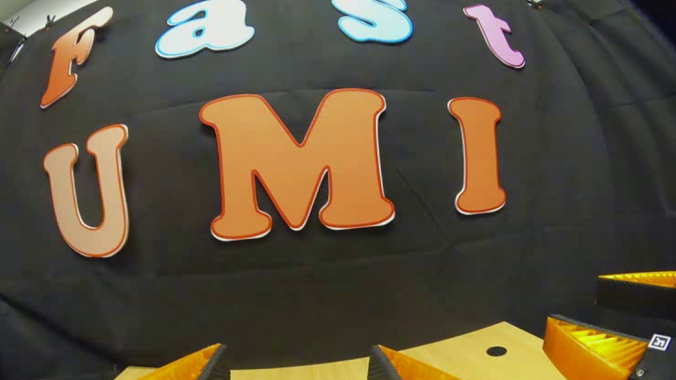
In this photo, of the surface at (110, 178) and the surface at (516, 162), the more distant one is the surface at (516, 162).
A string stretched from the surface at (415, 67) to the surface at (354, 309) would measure 0.630m.
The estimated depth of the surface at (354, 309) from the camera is 0.591m.
